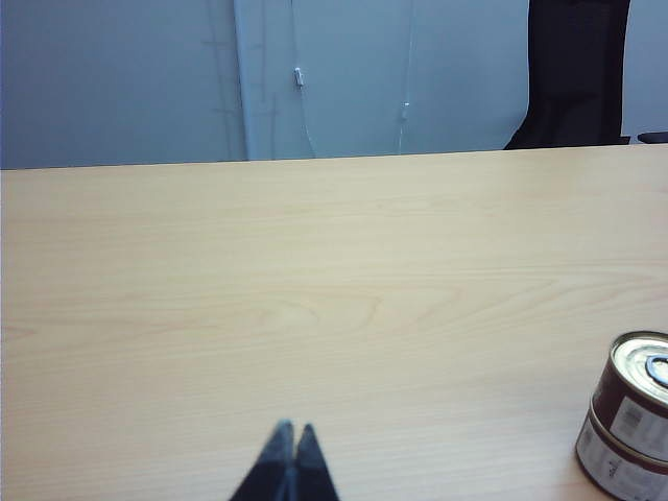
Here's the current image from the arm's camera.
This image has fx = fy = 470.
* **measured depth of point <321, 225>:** 52.9 cm
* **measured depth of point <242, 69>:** 180.1 cm
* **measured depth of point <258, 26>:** 174.3 cm
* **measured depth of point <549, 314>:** 38.7 cm
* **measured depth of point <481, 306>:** 39.7 cm
